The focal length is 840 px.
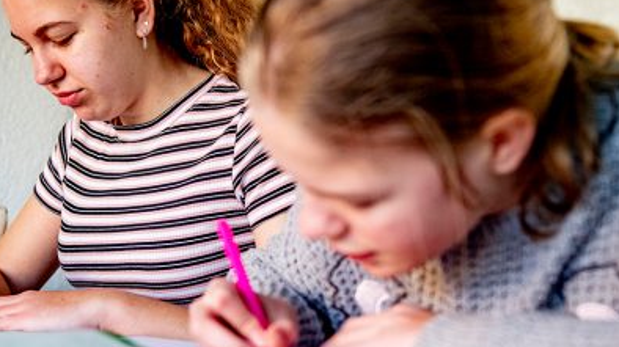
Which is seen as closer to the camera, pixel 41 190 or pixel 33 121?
pixel 41 190

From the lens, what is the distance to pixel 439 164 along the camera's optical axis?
0.57 m

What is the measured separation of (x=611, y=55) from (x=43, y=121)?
149 centimetres

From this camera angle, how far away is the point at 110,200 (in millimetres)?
1249

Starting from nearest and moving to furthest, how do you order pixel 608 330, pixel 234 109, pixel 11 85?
pixel 608 330 → pixel 234 109 → pixel 11 85

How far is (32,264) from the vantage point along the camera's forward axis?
1.31 meters

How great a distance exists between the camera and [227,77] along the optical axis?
1.29m

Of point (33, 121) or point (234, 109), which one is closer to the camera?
point (234, 109)

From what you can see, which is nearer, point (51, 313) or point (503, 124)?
point (503, 124)

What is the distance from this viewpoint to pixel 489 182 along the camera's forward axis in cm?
62

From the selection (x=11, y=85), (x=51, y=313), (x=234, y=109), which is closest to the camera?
(x=51, y=313)

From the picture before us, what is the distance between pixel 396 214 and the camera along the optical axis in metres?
0.57

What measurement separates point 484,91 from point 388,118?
2.8 inches

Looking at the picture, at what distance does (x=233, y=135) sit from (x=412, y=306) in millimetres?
533

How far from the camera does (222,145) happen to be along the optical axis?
1.18 metres

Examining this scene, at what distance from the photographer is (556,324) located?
0.56m

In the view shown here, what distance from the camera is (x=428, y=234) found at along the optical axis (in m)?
0.60

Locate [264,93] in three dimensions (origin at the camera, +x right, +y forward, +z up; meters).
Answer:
(-0.03, 0.59, 0.06)

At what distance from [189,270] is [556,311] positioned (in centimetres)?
63

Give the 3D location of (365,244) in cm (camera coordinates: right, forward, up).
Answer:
(4, 61, -5)

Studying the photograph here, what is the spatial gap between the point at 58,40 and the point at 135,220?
281 mm

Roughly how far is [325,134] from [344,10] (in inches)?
3.2

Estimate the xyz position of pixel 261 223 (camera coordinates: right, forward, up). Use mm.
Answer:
(-62, 1079, -65)
